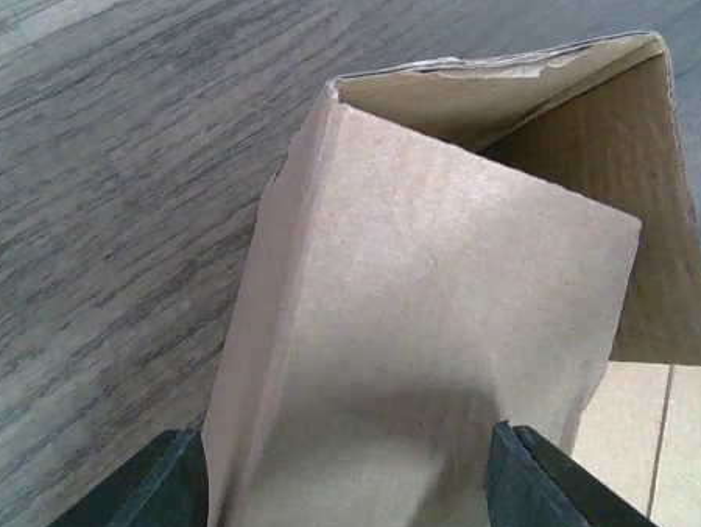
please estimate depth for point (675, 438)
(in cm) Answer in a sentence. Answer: Seen from the camera, point (675, 438) lies at a depth of 23.0 cm.
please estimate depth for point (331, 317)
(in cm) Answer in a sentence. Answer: Seen from the camera, point (331, 317) lies at a depth of 8.8 cm.
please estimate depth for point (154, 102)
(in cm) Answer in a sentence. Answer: Seen from the camera, point (154, 102) lies at a depth of 17.9 cm.
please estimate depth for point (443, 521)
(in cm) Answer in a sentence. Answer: Seen from the camera, point (443, 521) lies at a depth of 9.6 cm.
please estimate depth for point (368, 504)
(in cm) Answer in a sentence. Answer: Seen from the camera, point (368, 504) lies at a depth of 9.1 cm.
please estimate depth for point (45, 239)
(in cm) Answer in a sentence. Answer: Seen from the camera, point (45, 239) lies at a depth of 16.9 cm.
